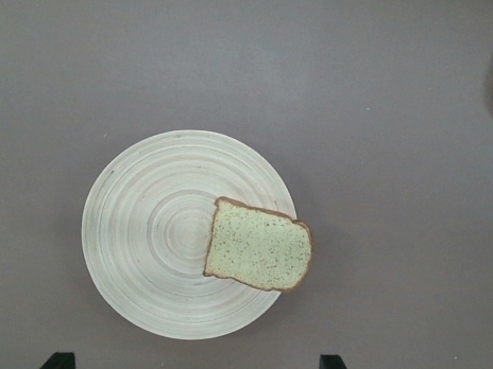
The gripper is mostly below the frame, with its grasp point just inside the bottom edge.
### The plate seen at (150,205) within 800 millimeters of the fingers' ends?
yep

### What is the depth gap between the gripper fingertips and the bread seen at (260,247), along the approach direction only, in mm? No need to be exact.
~397 millimeters

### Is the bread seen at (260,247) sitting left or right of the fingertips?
right

